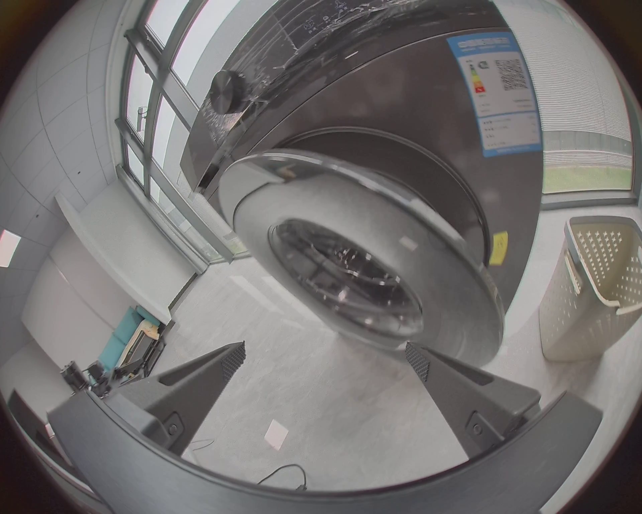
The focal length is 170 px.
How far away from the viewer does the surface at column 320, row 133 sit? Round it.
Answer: About 17 centimetres.
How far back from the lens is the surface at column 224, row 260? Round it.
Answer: About 266 centimetres.
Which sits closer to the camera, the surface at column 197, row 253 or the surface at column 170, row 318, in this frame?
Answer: The surface at column 170, row 318.
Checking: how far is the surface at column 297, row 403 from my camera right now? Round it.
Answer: About 58 centimetres.
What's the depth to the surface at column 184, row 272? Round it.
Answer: About 276 centimetres.
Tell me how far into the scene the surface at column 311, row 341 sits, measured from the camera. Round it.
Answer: About 79 centimetres.
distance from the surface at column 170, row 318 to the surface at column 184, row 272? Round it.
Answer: About 98 centimetres.
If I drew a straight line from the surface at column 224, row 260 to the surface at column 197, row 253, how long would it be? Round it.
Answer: About 68 centimetres.
